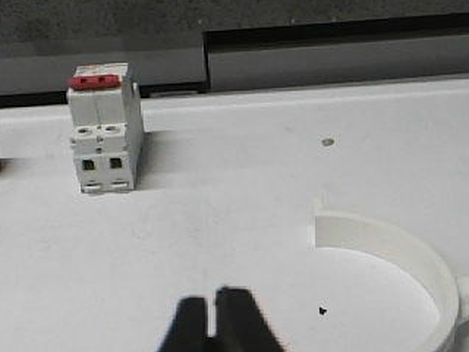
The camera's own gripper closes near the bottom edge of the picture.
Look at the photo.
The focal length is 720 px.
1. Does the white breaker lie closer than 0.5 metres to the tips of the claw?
yes
